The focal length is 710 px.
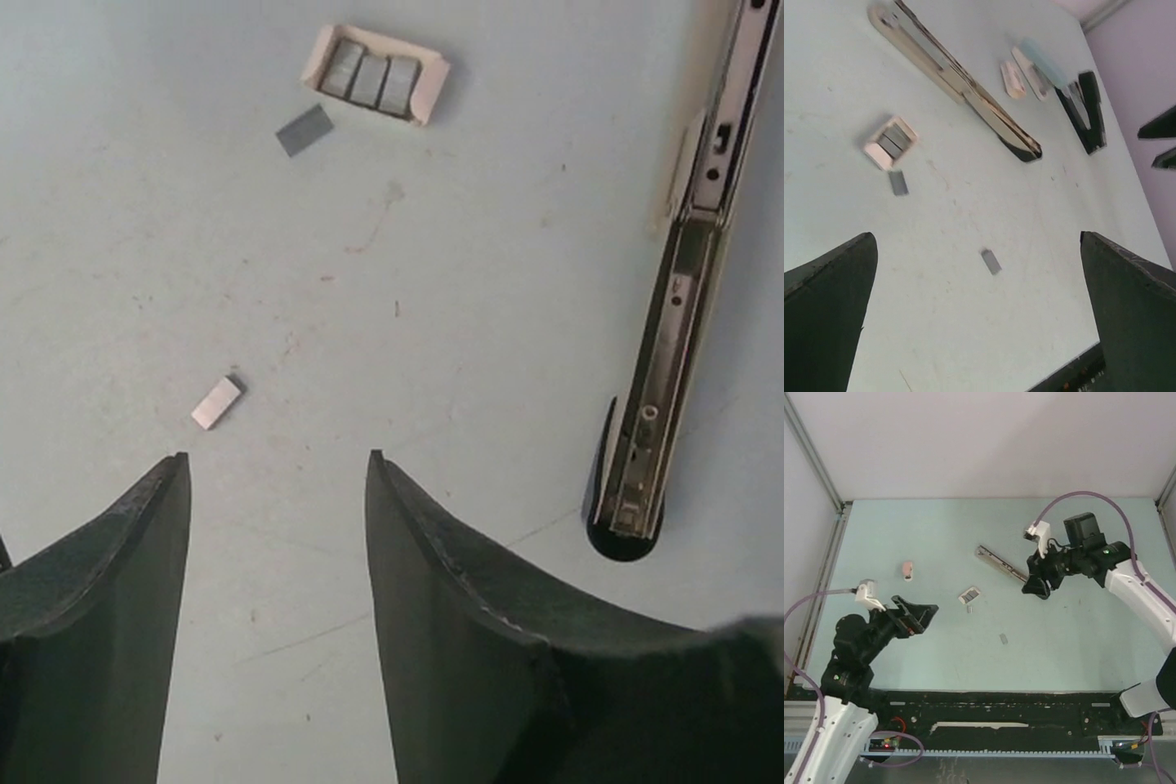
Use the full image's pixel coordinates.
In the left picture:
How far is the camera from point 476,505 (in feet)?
1.089

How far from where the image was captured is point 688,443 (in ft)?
1.069

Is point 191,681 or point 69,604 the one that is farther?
point 191,681

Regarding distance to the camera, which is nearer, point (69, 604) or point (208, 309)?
point (69, 604)

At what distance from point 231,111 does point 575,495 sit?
0.818ft

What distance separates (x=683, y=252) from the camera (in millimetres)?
305

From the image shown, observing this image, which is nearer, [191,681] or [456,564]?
[456,564]

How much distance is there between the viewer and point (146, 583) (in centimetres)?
9.4

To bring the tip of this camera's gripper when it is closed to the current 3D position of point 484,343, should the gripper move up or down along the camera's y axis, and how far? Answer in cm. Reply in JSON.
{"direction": "up", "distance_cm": 3.9}

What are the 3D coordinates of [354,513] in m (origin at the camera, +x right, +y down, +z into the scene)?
(-0.019, 0.058, 0.337)

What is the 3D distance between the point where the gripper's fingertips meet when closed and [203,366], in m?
0.213

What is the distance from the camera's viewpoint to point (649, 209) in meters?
0.330

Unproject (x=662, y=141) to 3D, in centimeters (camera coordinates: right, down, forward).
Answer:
(11.7, -11.1, 33.1)

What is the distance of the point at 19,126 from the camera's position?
36.0 centimetres

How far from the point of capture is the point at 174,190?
0.351 m

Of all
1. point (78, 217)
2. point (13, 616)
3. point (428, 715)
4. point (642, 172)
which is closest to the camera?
point (13, 616)

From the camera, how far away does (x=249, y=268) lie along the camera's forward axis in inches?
13.60

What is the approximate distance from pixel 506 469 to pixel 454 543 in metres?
0.236

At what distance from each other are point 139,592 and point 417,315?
0.260 m

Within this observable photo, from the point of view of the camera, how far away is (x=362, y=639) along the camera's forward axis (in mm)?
334

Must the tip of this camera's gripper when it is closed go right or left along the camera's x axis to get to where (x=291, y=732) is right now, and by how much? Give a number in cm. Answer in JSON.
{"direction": "left", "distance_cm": 2.4}

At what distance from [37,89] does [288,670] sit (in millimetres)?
334

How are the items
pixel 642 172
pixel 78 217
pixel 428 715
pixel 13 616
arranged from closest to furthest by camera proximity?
pixel 13 616
pixel 428 715
pixel 642 172
pixel 78 217

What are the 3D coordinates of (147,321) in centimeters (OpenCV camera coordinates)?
(-12.6, -3.7, 34.9)

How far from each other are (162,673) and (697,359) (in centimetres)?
25.6

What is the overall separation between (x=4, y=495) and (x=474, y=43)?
0.330 meters

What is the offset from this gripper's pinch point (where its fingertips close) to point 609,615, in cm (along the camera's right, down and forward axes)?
(4.6, 0.6, -7.2)
